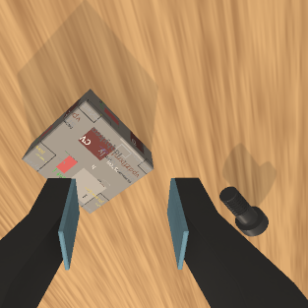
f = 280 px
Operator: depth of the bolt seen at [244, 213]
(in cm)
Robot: 23.5 cm
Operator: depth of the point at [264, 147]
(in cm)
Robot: 22.8 cm
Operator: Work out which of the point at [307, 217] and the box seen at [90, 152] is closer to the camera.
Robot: the box seen at [90, 152]
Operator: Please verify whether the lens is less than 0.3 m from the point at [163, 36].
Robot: yep
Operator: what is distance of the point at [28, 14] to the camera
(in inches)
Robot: 6.5 in
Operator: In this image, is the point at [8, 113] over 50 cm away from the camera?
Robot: nope
